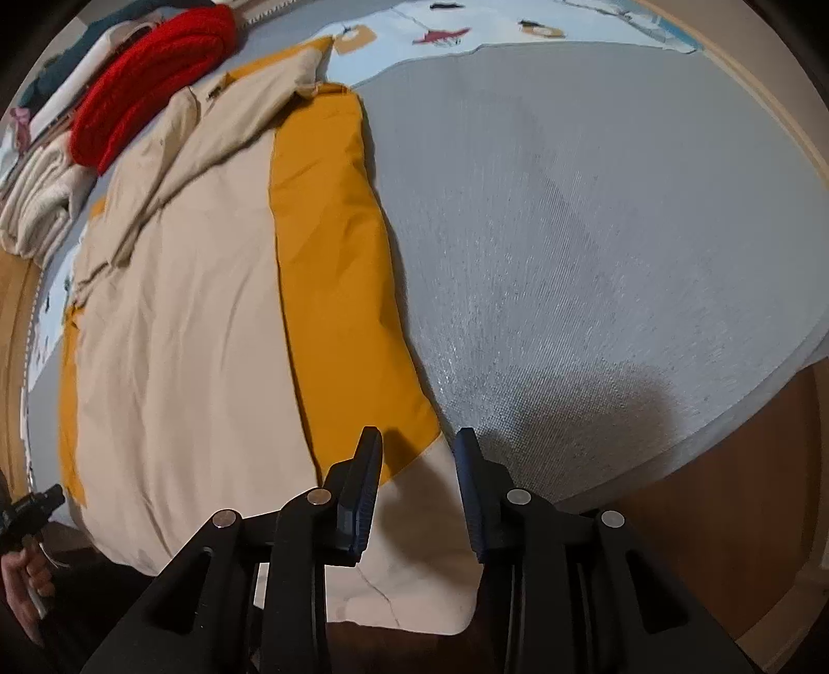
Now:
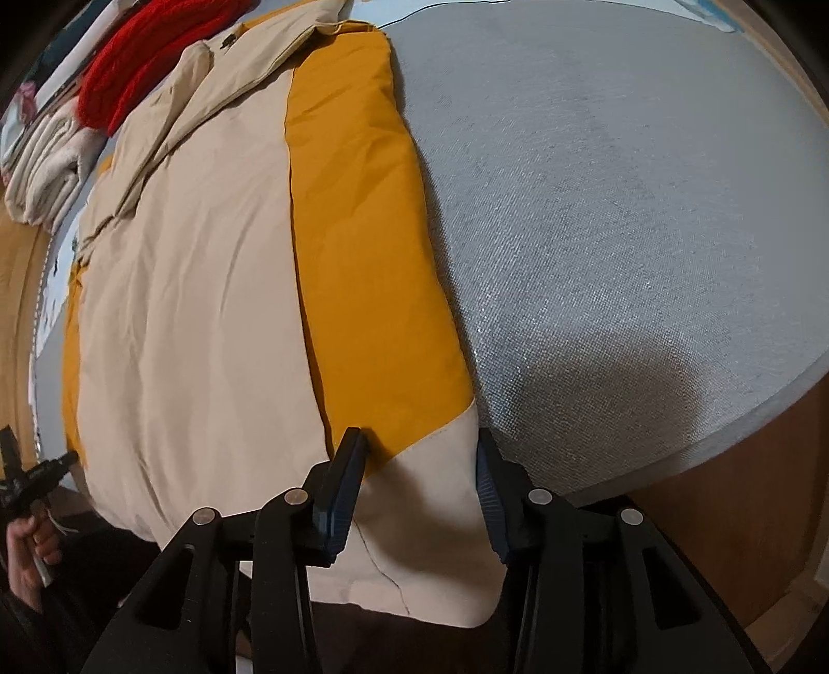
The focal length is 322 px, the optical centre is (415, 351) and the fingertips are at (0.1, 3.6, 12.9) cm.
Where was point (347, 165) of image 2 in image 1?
[327, 240]
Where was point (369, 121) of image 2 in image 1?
[343, 197]
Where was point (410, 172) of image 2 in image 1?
[380, 247]
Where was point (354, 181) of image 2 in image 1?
[333, 256]
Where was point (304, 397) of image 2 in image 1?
[297, 440]
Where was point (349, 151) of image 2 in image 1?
[328, 225]
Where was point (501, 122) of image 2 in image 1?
[460, 190]
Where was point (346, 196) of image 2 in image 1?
[327, 269]
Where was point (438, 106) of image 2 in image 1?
[405, 176]
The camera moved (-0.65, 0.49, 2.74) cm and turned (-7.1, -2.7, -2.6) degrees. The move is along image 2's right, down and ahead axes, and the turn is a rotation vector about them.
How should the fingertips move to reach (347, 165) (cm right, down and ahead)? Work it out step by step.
In image 1: (327, 240)
Lens distortion: too large to triangulate
Depth by eye ≈ 14.2 cm
Right of the camera ≈ -3.5 cm
Down from the camera ≈ -9.5 cm
Offset = (right, down, depth) - fingertips = (-3.5, -9.5, 14.2) - (0.1, 3.6, 12.9) = (-3.6, -13.1, 1.3) cm
Between the fingers? no
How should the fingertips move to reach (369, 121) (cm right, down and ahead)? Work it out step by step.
In image 1: (343, 197)
Lens distortion: too large to triangulate
Depth by eye ≈ 14.2 cm
Right of the camera ≈ -2.6 cm
Down from the camera ≈ -12.6 cm
Offset = (right, down, depth) - fingertips = (-2.6, -12.6, 14.2) - (0.1, 3.6, 12.9) = (-2.7, -16.2, 1.3) cm
Between the fingers? no
